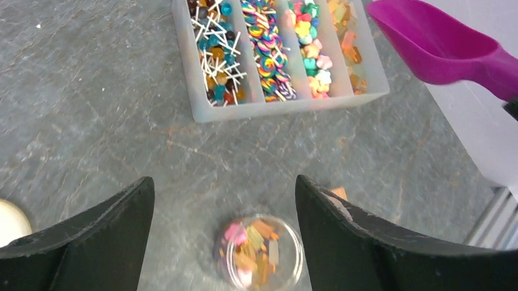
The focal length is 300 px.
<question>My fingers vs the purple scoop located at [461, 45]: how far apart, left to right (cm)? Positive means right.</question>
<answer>21.0</answer>
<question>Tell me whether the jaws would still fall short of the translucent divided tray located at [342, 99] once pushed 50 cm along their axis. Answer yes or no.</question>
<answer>No</answer>
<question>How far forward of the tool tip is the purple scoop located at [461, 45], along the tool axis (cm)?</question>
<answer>15.4</answer>
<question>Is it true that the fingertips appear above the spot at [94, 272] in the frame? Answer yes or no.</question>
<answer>Yes</answer>
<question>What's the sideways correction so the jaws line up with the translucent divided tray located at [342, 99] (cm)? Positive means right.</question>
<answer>16.0</answer>
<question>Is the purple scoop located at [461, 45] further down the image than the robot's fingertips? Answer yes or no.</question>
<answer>No</answer>
